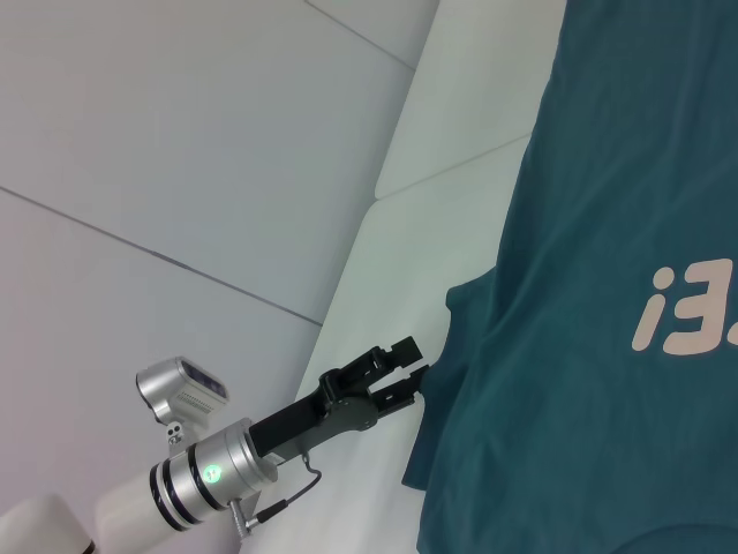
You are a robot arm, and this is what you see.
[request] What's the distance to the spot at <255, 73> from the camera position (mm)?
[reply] 858
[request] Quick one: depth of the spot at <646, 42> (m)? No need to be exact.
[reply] 0.51
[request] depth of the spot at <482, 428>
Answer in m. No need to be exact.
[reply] 0.49
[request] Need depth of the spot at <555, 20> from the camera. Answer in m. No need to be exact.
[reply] 0.65
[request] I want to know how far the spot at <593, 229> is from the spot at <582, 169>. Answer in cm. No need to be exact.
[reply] 6
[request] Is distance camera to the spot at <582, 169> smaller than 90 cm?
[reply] Yes.
